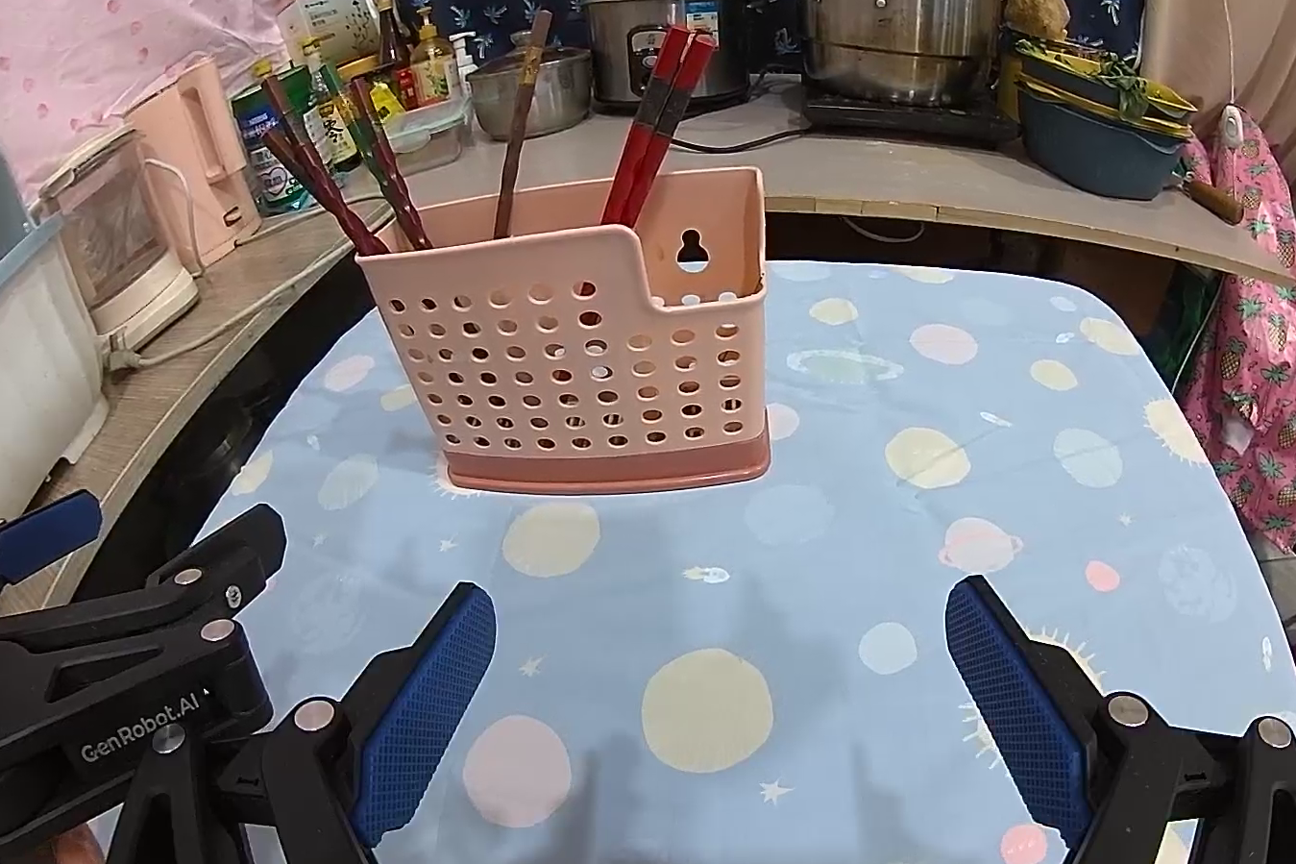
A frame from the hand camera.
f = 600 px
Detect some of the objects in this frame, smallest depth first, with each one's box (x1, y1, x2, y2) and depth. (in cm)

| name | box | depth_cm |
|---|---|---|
| red chopstick | [619, 34, 717, 228] | 17.1 |
| red chopstick | [260, 126, 387, 256] | 18.0 |
| red chopstick | [601, 25, 692, 224] | 18.1 |
| red chopstick | [350, 77, 433, 250] | 24.6 |
| pink plastic utensil holder | [356, 168, 770, 495] | 25.5 |
| blue plastic basin | [1018, 83, 1186, 201] | 52.4 |
| stainless steel bowl | [466, 32, 592, 140] | 72.3 |
| sauce bottle | [303, 39, 361, 173] | 74.5 |
| sauce bottle | [410, 9, 460, 107] | 79.1 |

